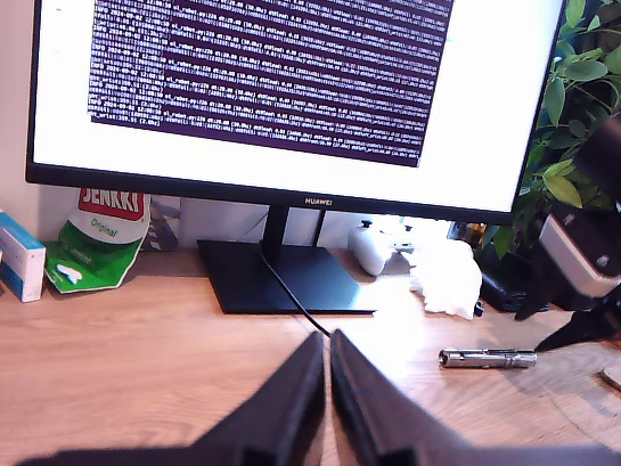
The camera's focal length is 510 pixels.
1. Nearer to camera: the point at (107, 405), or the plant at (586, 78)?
The point at (107, 405).
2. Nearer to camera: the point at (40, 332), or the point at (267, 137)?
The point at (40, 332).
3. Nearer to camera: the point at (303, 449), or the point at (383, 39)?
The point at (303, 449).
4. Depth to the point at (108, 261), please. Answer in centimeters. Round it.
~55 centimeters.
